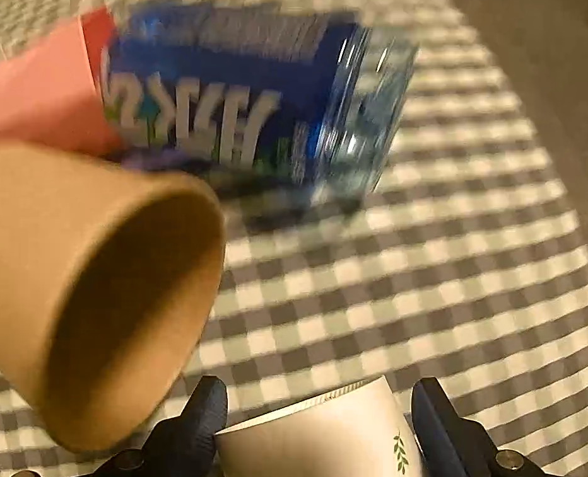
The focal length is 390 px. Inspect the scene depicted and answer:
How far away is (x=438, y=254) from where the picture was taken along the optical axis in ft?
0.513

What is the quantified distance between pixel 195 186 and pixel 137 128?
0.181 ft

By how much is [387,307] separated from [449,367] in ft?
0.118

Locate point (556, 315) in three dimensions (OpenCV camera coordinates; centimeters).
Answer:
(12.1, 3.2, 14.6)

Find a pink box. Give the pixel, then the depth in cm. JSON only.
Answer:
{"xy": [30, 100], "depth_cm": 12.5}

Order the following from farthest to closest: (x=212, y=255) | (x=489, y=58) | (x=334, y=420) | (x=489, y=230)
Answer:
(x=489, y=58)
(x=489, y=230)
(x=212, y=255)
(x=334, y=420)

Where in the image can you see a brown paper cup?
(80, 290)

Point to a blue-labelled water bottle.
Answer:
(256, 106)

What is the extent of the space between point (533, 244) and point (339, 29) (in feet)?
0.419

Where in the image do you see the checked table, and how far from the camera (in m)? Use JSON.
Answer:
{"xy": [428, 284], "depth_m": 0.152}

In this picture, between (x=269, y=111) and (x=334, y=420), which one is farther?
(x=269, y=111)

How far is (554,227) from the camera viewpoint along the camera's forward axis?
160mm

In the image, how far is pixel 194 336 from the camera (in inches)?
5.68

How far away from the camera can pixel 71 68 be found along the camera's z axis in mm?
124

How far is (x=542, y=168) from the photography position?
171mm

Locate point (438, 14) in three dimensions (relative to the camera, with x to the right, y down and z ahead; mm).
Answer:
(89, -149, 209)

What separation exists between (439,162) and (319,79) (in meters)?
0.087

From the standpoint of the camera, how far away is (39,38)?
21.1 cm

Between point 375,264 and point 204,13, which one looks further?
point 375,264

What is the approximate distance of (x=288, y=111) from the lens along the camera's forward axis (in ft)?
0.378

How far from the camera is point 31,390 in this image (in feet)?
0.216
